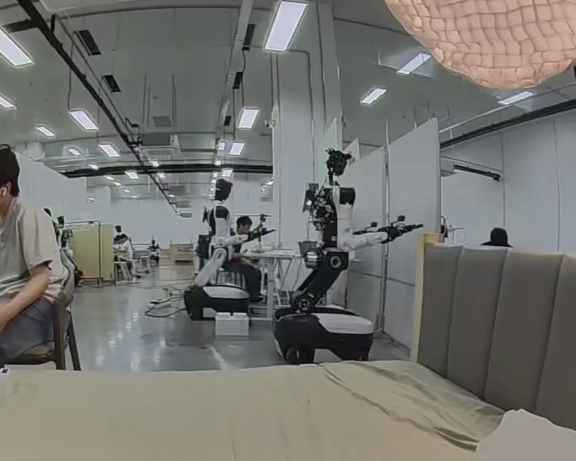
Q: What's the distance to the spot at pixel (180, 50) from the camera position in meters? Tell me briefly.
A: Maybe 6.57 meters.
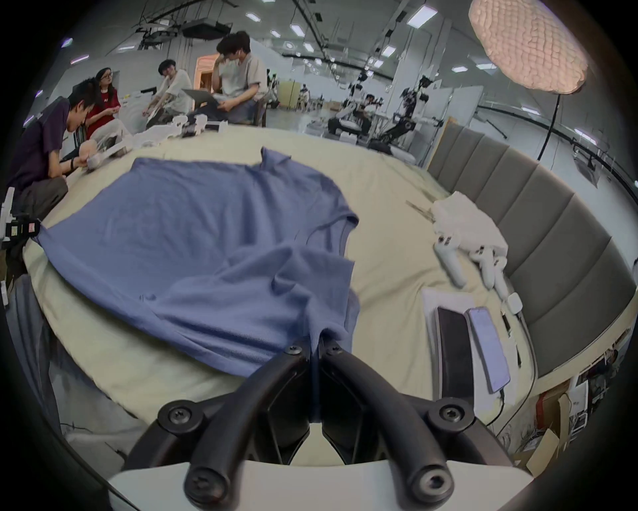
Q: What's the distance to the spot at pixel (202, 259) from the camera position in meters? Tell me briefly.
A: Maybe 0.23 meters.
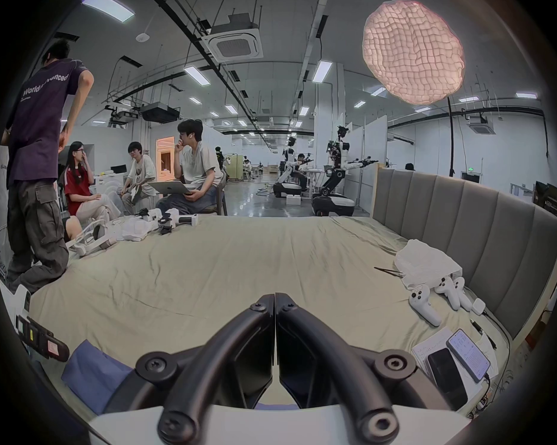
Q: What's the distance to the spot at pixel (245, 282) from the camera position in meters? Tell me briefly.
A: Maybe 0.46 meters.
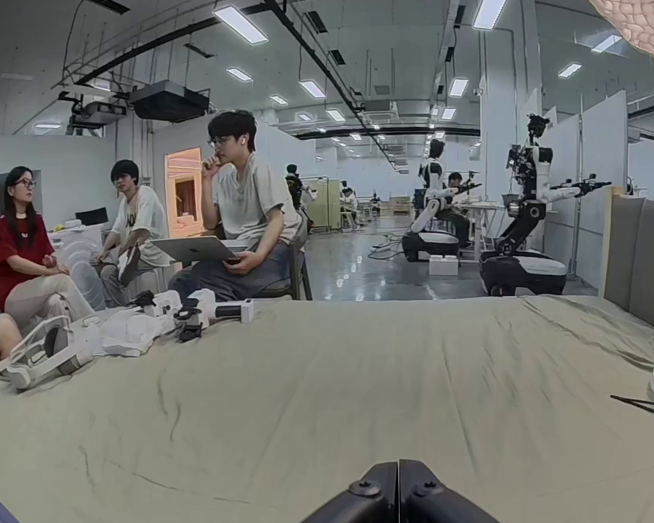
Q: What's the distance to the spot at pixel (541, 255) from the camera position in meters? Tell me briefly.
A: Maybe 2.46 meters.
